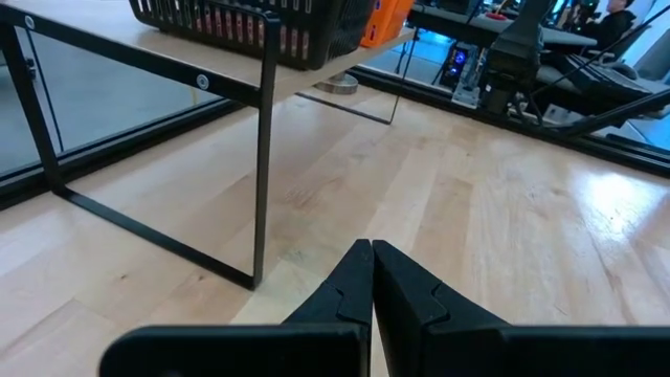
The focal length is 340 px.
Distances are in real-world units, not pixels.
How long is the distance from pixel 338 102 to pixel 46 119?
43.2 cm

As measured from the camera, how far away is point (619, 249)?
0.384 m

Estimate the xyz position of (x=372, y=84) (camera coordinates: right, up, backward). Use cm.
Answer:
(7.4, 23.1, -72.7)

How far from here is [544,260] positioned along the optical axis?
0.344 meters

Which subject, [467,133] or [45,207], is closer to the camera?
[45,207]

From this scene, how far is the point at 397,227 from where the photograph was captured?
1.125ft

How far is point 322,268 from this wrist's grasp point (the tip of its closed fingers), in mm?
177

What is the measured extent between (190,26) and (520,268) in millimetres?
342

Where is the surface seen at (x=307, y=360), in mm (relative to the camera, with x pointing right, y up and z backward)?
(-3, -18, -36)

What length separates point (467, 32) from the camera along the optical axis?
3.416 feet

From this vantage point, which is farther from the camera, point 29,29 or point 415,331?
point 29,29

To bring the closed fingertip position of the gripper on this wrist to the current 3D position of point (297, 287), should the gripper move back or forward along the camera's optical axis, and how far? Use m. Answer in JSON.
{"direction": "forward", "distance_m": 0.149}

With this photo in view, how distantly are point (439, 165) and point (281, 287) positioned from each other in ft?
1.017

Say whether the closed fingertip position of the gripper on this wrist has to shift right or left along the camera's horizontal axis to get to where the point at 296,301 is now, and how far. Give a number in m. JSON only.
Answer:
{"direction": "left", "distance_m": 0.040}

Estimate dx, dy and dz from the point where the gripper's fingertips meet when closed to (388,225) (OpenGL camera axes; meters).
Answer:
(0.042, -0.015, -0.234)

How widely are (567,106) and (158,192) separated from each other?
0.937 metres

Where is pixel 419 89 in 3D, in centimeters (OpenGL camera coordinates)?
(17.6, 22.1, -73.0)

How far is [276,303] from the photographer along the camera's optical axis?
0.798 feet

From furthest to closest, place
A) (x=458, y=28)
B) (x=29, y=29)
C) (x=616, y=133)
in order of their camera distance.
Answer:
(x=458, y=28)
(x=616, y=133)
(x=29, y=29)

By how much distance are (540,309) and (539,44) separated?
492 mm

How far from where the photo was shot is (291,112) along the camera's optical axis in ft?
1.766

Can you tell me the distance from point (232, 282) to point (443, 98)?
1.961ft

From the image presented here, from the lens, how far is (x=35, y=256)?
9.32 inches

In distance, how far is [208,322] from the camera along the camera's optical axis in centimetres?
22.2

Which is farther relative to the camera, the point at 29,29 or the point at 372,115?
the point at 372,115

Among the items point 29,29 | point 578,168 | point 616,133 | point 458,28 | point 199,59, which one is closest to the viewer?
point 199,59

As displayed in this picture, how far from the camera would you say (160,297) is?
22.9 centimetres
